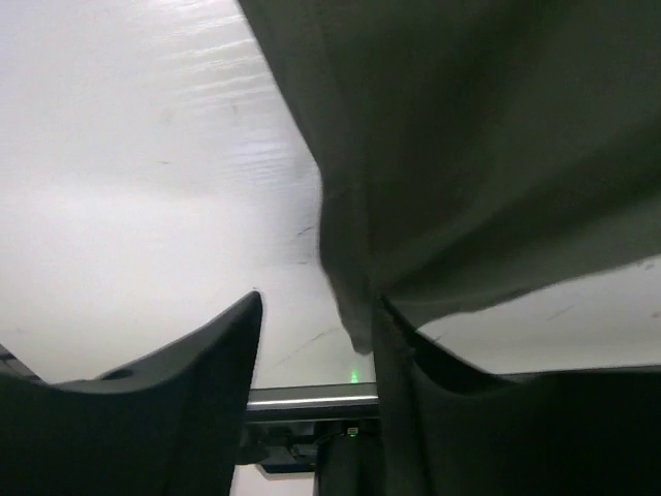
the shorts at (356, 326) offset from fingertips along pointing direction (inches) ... 1.2
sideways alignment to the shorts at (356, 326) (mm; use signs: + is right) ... 21
